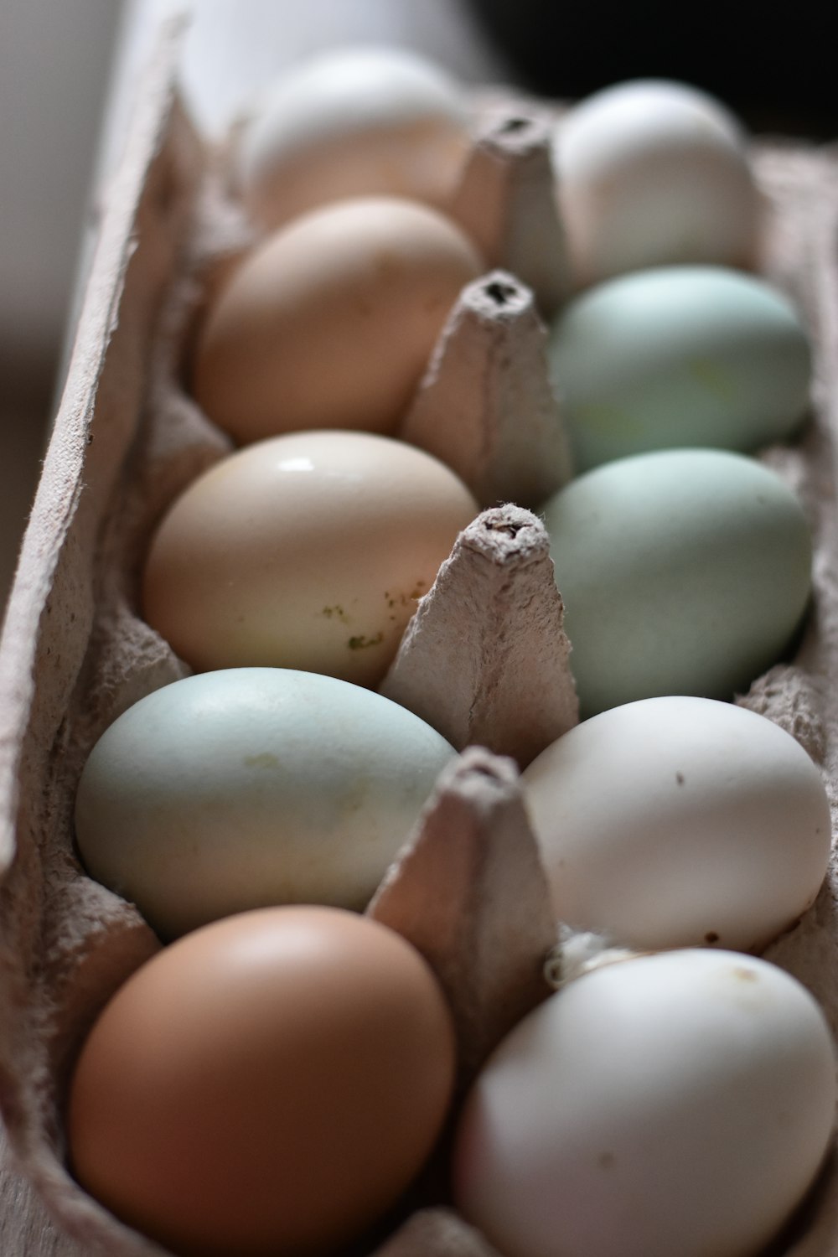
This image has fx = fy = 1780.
Of the cream colored egg seen at x=304, y=553 and the surface at x=240, y=945, the camera is farther from the cream colored egg seen at x=304, y=553.
Of the surface at x=823, y=499 and the surface at x=363, y=667, the camera is farther from the surface at x=823, y=499.
As far as I can tell, the glossy white eggshell seen at x=253, y=796 is 9.7in from the camera.
The surface at x=758, y=912 sits 9.9in from the camera.
Between the glossy white eggshell seen at x=253, y=796 and the cream colored egg seen at x=304, y=553, the distance is 1.8in.
